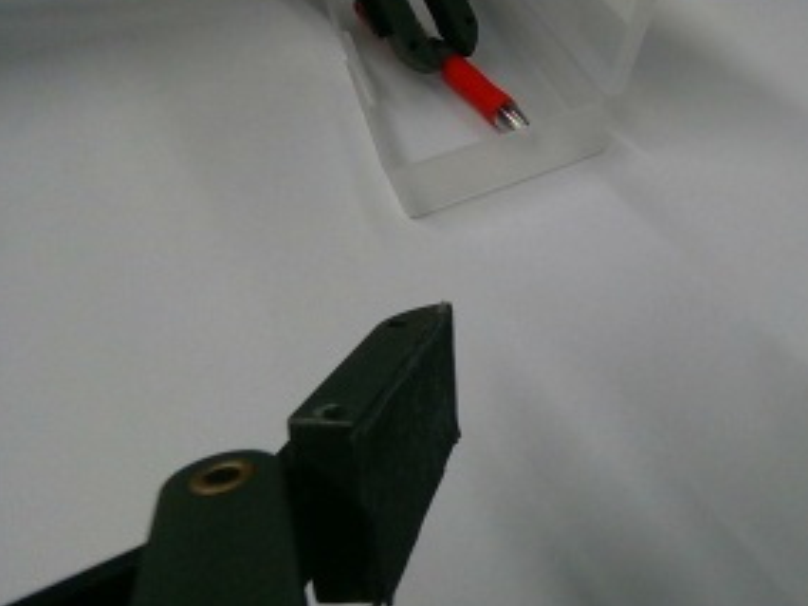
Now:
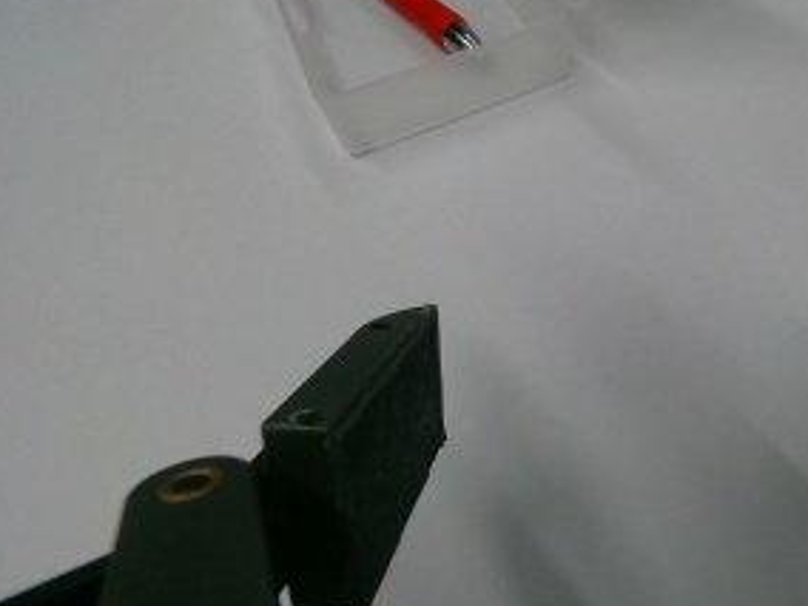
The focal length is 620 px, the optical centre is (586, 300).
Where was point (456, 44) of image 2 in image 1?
[507, 123]
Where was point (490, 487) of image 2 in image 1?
[519, 514]
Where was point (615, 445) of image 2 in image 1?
[632, 481]
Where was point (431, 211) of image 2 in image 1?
[478, 269]
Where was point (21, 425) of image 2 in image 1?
[123, 440]
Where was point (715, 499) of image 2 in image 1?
[719, 534]
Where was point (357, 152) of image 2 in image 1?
[415, 214]
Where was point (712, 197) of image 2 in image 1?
[728, 264]
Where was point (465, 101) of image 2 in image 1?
[512, 172]
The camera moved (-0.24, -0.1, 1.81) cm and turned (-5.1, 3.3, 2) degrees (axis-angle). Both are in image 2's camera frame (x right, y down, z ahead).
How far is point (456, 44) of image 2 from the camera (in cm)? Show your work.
Match in image 1: (507, 123)
Lens distortion: small
With the camera's turn undone = (507, 123) rotated by (5.1, -3.3, -2) degrees = (460, 63)
Disparity in y = 63 - 44 = 19 px
Pixels from centre = 63 - 300 = -237 px
Depth = (focal length × move down - pixels from centre × move ahead) / disparity = (620 × (-0.1) - (-237) × 1.81) / 19 = (-62 - (-428.97)) / 19 = 366.97 / 19 = 19.3 cm
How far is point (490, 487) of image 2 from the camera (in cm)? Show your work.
Match in image 1: (519, 514)
Lens distortion: small
With the camera's turn undone = (519, 514) rotated by (5.1, -3.3, -2) degrees = (491, 458)
Disparity in y = 458 - 487 = -29 px
Pixels from centre = 458 - 300 = 158 px
Depth = (focal length × move down - pixels from centre × move ahead) / disparity = (620 × (-0.1) - 158 × 1.81) / (-29) = (-62 - 285.98) / (-29) = -347.98 / (-29) = 12.0 cm
